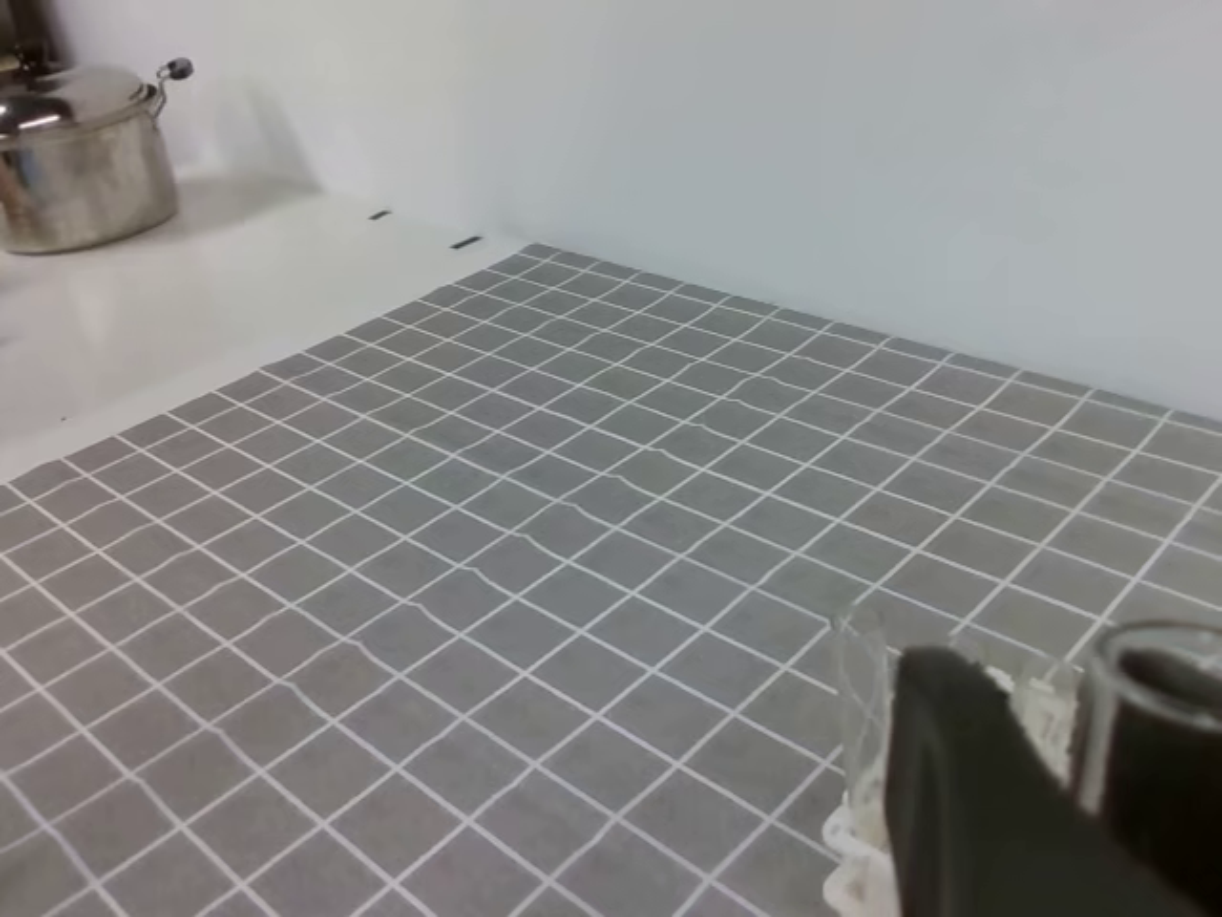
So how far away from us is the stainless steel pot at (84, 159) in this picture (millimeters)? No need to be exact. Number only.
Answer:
1097
